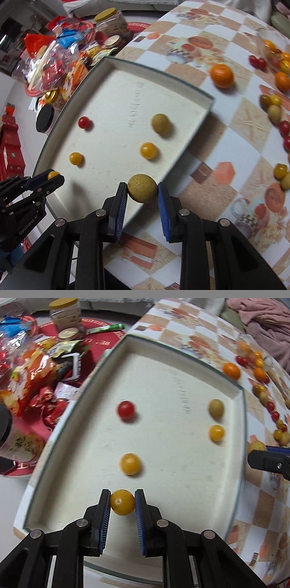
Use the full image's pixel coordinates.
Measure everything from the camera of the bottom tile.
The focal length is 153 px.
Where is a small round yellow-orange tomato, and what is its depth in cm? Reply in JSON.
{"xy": [121, 502], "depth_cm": 11.2}
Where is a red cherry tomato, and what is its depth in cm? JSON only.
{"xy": [125, 409], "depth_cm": 16.6}
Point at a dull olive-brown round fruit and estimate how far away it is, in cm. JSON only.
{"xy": [216, 408], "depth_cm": 17.4}
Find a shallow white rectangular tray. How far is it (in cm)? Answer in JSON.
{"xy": [181, 483], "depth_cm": 16.7}
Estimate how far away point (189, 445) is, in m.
0.178
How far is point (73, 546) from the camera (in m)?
0.058
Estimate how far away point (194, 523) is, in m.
0.157
